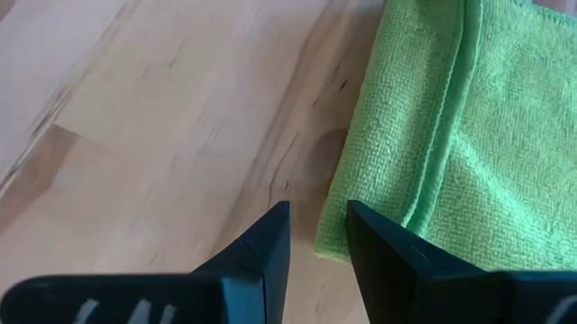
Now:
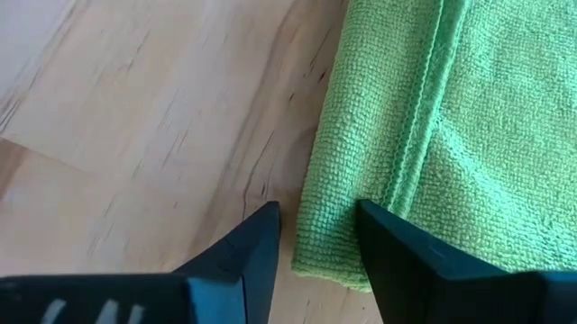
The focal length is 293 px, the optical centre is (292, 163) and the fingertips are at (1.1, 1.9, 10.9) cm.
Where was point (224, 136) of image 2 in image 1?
[253, 134]
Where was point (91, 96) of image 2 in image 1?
[135, 90]
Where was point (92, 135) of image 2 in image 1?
[135, 126]
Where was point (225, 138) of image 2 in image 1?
[255, 136]
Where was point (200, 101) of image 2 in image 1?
[233, 101]
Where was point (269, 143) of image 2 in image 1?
[294, 142]
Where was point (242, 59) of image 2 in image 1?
[272, 67]
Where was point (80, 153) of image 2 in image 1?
[124, 142]
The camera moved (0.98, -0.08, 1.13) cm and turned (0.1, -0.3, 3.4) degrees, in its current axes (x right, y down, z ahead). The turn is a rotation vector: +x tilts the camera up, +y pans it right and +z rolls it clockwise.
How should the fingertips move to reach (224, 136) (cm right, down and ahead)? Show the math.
Match in image 1: (253, 134)
Lens distortion: small
Without the rotation = (253, 134) rotated by (-0.1, 0.3, -3.4) degrees = (253, 137)
Disparity in x = 253 - 224 = 29 px
Pixels from centre = 253 - 292 = -39 px
Depth = (focal length * move right - pixels from centre * move ahead) / disparity = (293 * 0.98 - (-39) * 1.13) / 29 = (287.14 - (-44.07)) / 29 = 331.21 / 29 = 11.4 cm
Right of the camera = (x - centre x) * depth / focal length = (224 - 292) * 11.4 / 293 = -2.6 cm
Down from the camera = (y - centre y) * depth / focal length = (136 - 163) * 11.4 / 293 = -1.1 cm
From the fingertips = (right, down, depth) - fingertips = (-2.6, -1.1, 11.4) - (1.1, 1.9, 10.9) = (-3.7, -3.0, 0.5) cm
Between the fingers? no
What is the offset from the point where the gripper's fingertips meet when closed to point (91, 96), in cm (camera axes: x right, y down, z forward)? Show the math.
Match in image 1: (135, 90)
Lens distortion: small
Without the rotation = (135, 90) rotated by (-0.1, 0.3, -3.4) degrees = (133, 100)
Disparity in x = 133 - 91 = 42 px
Pixels from centre = 133 - 292 = -159 px
Depth = (focal length * move right - pixels from centre * move ahead) / disparity = (293 * 0.98 - (-159) * 1.13) / 42 = (287.14 - (-179.67)) / 42 = 466.81 / 42 = 11.1 cm
Right of the camera = (x - centre x) * depth / focal length = (91 - 292) * 11.1 / 293 = -7.6 cm
Down from the camera = (y - centre y) * depth / focal length = (96 - 163) * 11.1 / 293 = -2.5 cm
From the fingertips = (right, down, depth) - fingertips = (-7.6, -2.5, 11.1) - (1.1, 1.9, 10.9) = (-8.7, -4.4, 0.2) cm
Between the fingers? no
